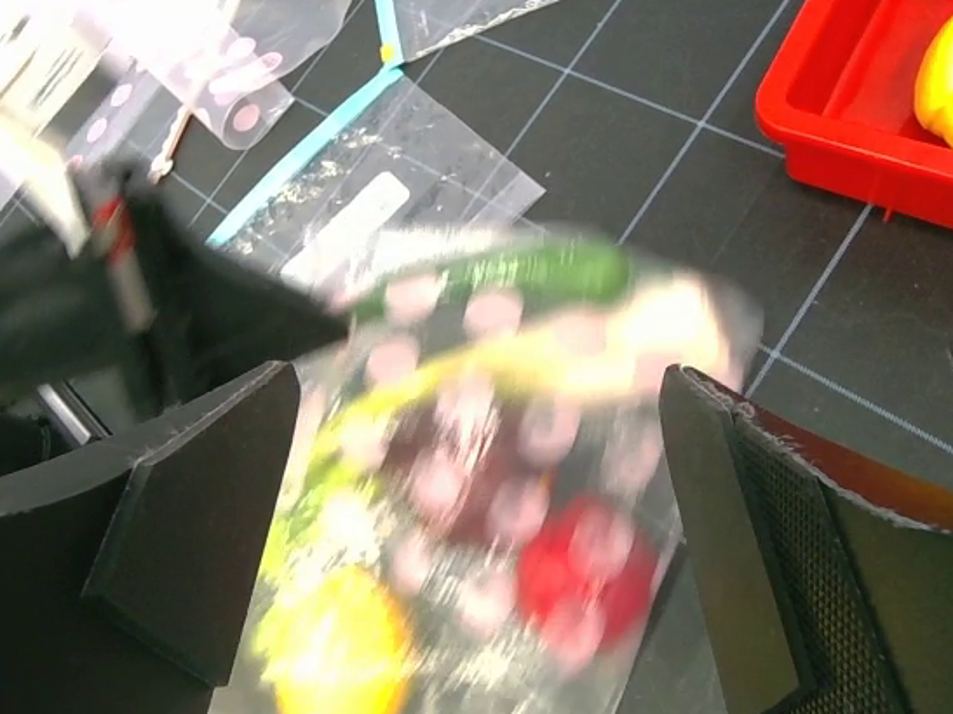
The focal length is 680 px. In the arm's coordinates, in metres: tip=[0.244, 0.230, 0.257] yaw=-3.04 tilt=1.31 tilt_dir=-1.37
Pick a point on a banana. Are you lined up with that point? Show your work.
Banana: at (946, 108)
Going straight down, the gripper lands at: (615, 491)
Gap right in the image ≈ 0.168 m
Gap up in the image ≈ 0.172 m
Image right, in the arm's axes = (cos(yaw), sin(yaw)) = (cos(-3.04), sin(-3.04)) = (-0.995, -0.101)
Image up, in the arm's axes = (-sin(yaw), cos(yaw)) = (0.101, -0.995)
Move = gap right × image right + gap up × image up = 0.168 × (-0.995, -0.101) + 0.172 × (0.101, -0.995) = (-0.150, -0.188) m
Target = tip + move = (0.244, 0.230) + (-0.150, -0.188) = (0.094, 0.042) m
Distance to move = √((-0.150)² + (-0.188)²) = 0.241 m
Lined up (within 0.02 m)? 0.241 ≥ 0.02, so no
